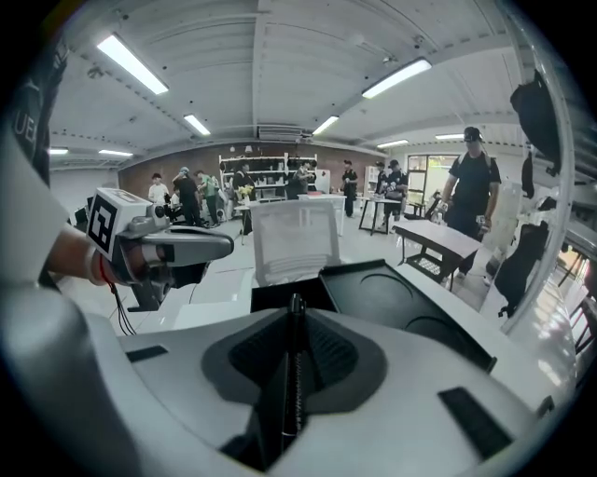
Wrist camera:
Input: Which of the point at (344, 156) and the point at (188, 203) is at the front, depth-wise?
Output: point at (188, 203)
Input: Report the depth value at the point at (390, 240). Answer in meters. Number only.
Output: 2.60
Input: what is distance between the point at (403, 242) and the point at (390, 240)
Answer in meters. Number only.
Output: 1.67
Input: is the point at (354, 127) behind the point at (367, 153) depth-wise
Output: No
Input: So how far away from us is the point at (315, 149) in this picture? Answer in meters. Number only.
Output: 4.21
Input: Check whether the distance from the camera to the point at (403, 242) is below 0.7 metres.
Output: No
